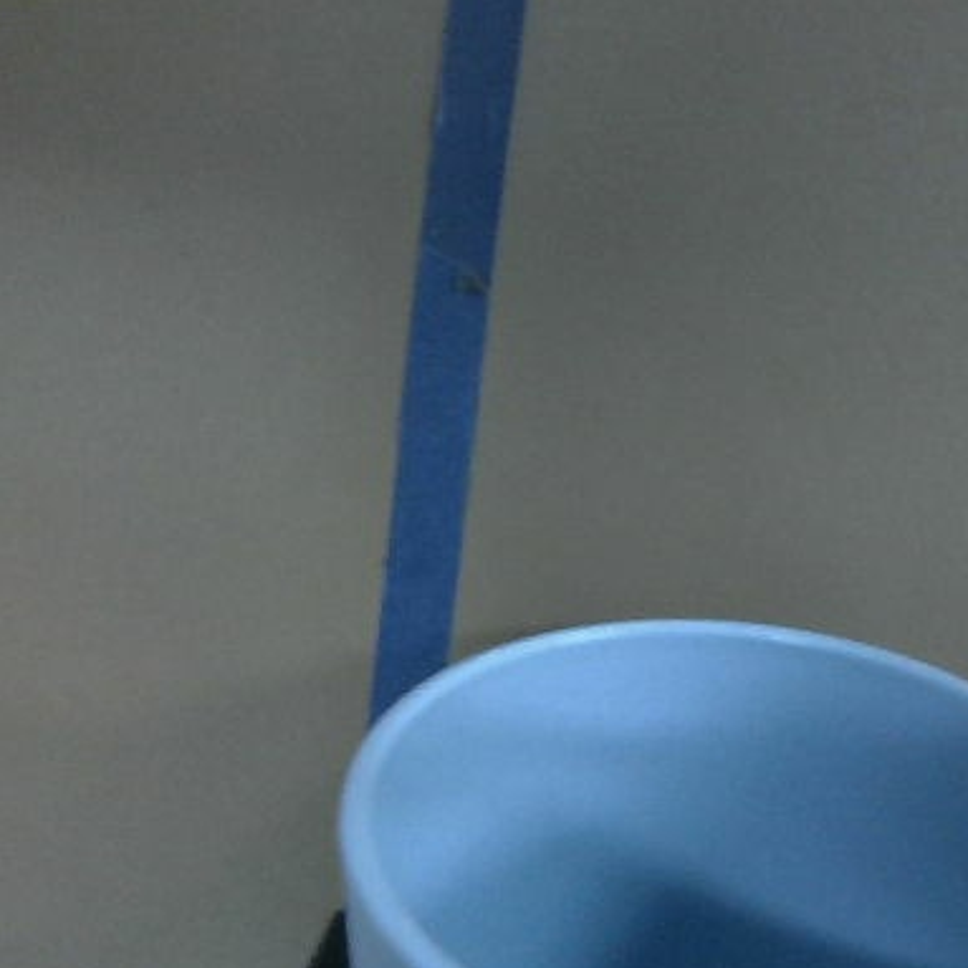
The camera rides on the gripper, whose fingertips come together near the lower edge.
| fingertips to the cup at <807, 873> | 2 cm |
